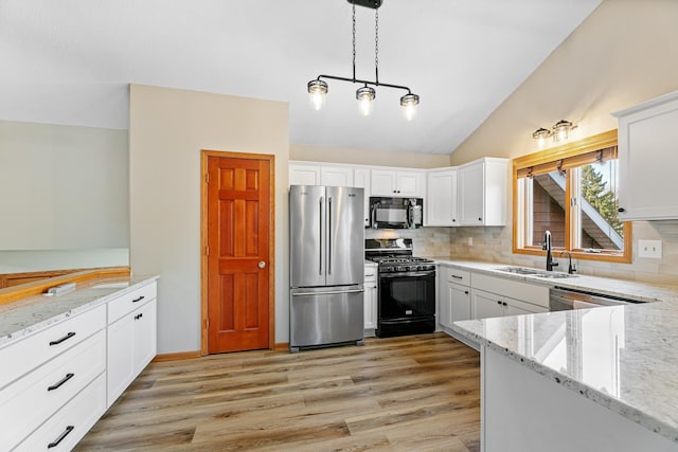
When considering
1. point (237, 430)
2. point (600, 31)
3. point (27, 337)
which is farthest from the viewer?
point (600, 31)

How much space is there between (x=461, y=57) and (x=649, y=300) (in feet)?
8.30

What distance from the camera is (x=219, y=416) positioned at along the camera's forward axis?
2182 mm

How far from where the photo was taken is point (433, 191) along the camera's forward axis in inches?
172

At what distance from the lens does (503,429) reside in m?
1.07

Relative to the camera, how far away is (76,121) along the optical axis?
3469 mm

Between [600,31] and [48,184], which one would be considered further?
[48,184]

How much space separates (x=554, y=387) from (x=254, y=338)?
2.95 m

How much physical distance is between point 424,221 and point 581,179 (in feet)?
5.82

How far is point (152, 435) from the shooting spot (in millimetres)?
1983

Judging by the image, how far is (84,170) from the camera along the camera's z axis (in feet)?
11.8

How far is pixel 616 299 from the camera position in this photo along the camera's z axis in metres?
2.09

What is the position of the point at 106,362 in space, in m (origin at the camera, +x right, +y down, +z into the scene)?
(-1.52, 0.89, 2.09)

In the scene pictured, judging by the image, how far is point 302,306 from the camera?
3361mm

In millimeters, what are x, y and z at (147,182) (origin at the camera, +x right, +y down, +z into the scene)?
(-1857, -422, 3111)

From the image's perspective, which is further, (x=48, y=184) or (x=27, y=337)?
(x=48, y=184)

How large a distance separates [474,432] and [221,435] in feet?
5.13

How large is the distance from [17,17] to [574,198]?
495 cm

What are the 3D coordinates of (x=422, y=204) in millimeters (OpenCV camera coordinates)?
(1134, -289, 4367)

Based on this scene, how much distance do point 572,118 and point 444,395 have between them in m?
2.78

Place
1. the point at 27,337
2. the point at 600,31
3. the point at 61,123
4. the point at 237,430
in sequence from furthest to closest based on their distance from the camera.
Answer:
the point at 61,123 > the point at 600,31 > the point at 237,430 > the point at 27,337

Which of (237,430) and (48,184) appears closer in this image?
(237,430)

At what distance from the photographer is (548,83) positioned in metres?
3.28
